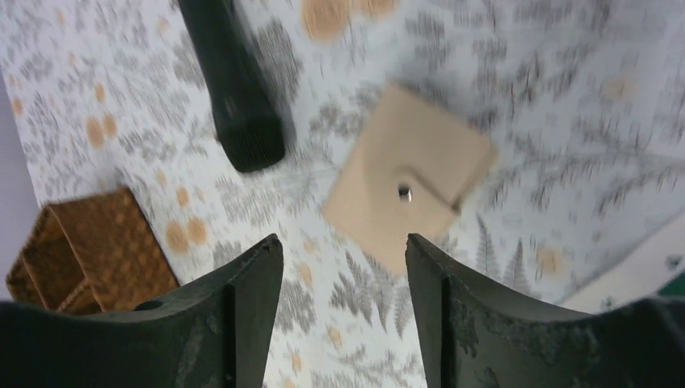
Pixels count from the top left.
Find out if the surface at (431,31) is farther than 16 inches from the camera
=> nope
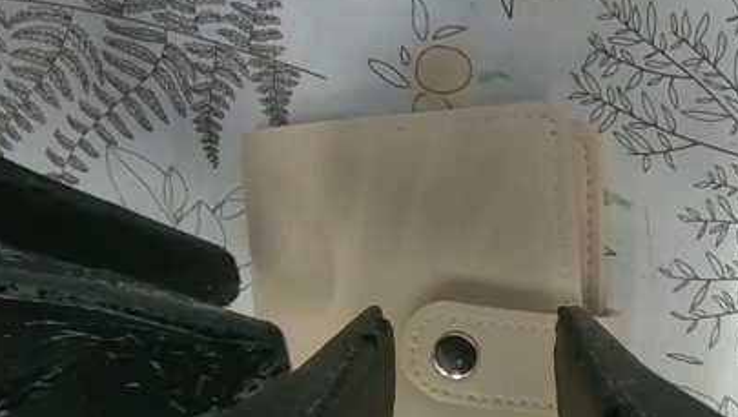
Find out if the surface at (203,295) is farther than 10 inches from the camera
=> nope
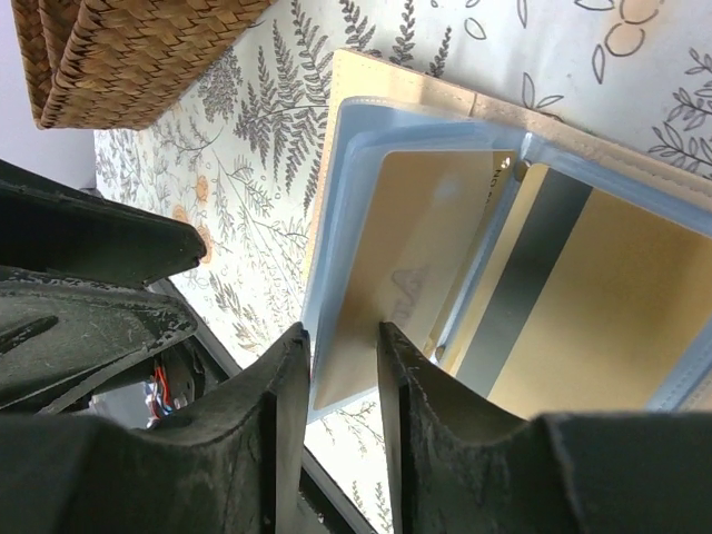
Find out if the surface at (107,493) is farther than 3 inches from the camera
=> nope
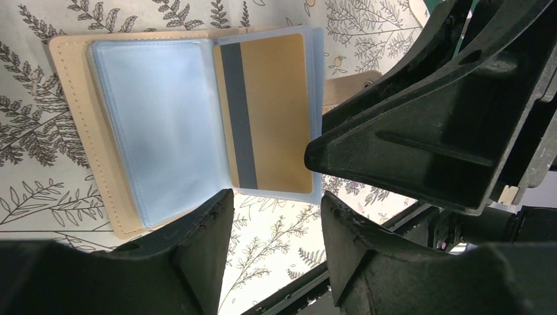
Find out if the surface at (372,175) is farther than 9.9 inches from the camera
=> nope
